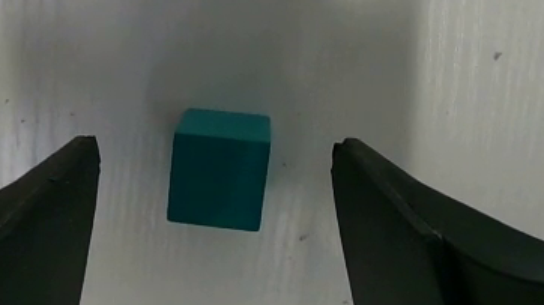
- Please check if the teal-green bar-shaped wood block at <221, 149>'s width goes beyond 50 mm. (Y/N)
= N
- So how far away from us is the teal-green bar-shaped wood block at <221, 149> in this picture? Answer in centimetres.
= 14.7
